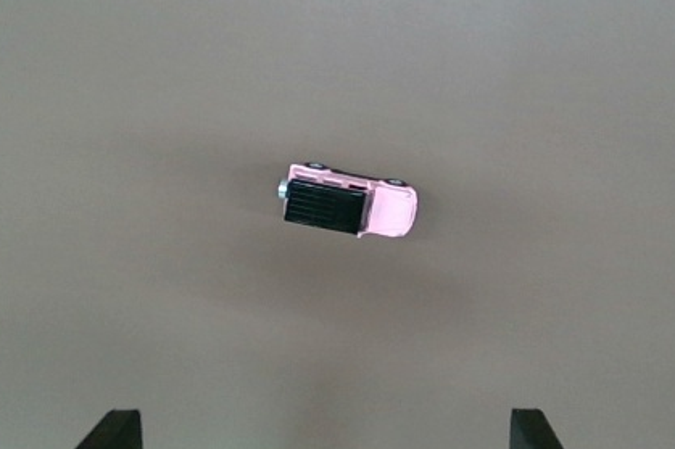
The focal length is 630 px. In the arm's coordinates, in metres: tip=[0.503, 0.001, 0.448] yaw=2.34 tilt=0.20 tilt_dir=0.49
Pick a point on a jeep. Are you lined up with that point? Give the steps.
Jeep: pixel (350, 208)
Going straight down, the gripper lands at: (382, 118)
Error right in the image ≈ -0.029 m
Error up in the image ≈ -0.075 m
Image right, in the arm's axes = (cos(yaw), sin(yaw)) = (cos(2.34), sin(2.34)) = (-0.696, 0.718)
Image up, in the arm's axes = (-sin(yaw), cos(yaw)) = (-0.718, -0.696)
Move = error right * image right + error up * image up = -0.029 * (-0.696, 0.718) + (-0.075) * (-0.718, -0.696) = (0.074, 0.031) m
New position = tip + move = (0.503, 0.001) + (0.074, 0.031) = (0.577, 0.032) m
Length of the move = sqrt(0.074^2 + 0.031^2) = 0.080 m
Lined up (within 0.02 m)? 0.080 >= 0.02, so no
